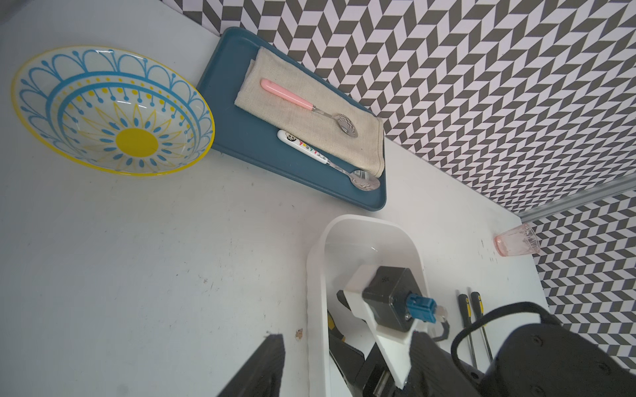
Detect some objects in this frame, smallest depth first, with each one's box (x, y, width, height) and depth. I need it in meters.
patterned bowl: [12, 46, 203, 130]; 0.231 m
blue tray: [197, 27, 189, 184]; 0.310 m
spoon: [277, 130, 103, 61]; 0.404 m
spoon: [260, 78, 98, 59]; 0.418 m
beige cloth napkin: [235, 47, 149, 130]; 0.429 m
screwdriver: [457, 294, 20, 75]; 0.447 m
pink transparent cup: [494, 224, 45, 32]; 0.571 m

